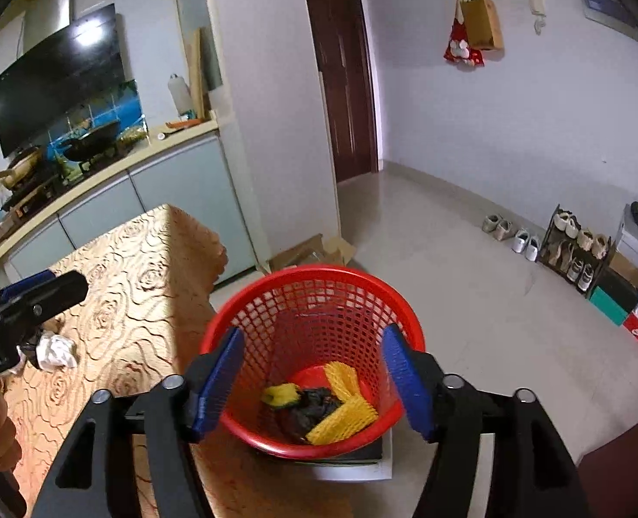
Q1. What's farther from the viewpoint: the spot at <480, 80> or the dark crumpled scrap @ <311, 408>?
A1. The spot at <480, 80>.

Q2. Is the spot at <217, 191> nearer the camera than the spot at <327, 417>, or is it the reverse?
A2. The spot at <327, 417> is closest.

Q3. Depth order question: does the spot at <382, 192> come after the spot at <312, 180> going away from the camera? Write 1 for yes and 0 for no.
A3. 1

